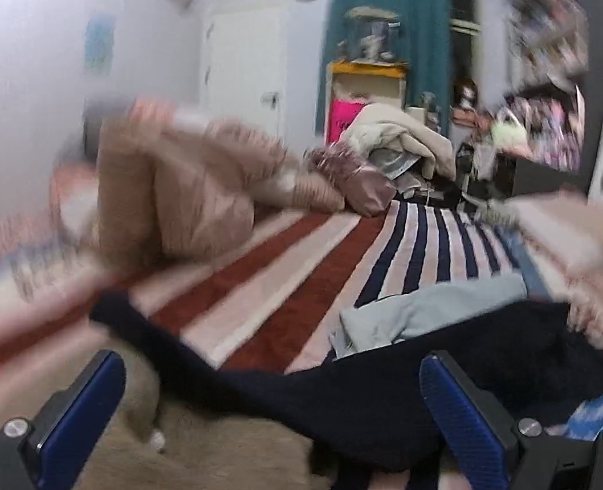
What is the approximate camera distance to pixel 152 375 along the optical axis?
0.838ft

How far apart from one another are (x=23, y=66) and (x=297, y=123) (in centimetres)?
233.4

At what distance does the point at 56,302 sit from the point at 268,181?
70.3 cm

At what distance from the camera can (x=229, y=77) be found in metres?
3.106

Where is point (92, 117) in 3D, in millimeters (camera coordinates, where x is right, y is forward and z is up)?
(-673, 934, 421)

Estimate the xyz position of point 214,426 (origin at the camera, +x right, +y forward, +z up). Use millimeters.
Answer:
(-63, 231, -137)

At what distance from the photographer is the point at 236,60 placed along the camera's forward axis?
3.030 m

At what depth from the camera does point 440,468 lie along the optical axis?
27.1 centimetres

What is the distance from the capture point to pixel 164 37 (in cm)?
255.7

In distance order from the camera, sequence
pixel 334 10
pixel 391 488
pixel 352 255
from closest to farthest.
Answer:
pixel 391 488, pixel 352 255, pixel 334 10

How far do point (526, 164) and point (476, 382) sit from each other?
1.379m

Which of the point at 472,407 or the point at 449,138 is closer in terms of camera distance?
the point at 472,407

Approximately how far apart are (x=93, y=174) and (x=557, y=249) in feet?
4.396

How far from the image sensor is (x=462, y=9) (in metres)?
2.356

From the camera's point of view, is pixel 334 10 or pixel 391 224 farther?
pixel 334 10

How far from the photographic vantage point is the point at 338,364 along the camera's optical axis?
0.373 meters

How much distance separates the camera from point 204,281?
0.589 meters

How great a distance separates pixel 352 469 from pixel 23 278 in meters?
0.616

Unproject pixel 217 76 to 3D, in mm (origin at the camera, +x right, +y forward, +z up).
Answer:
(-813, 3136, 1690)

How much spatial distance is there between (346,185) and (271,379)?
83.0 cm

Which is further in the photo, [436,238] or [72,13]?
[72,13]

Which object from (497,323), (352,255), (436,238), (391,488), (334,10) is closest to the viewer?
(391,488)

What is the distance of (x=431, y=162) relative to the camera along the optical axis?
71.61 inches
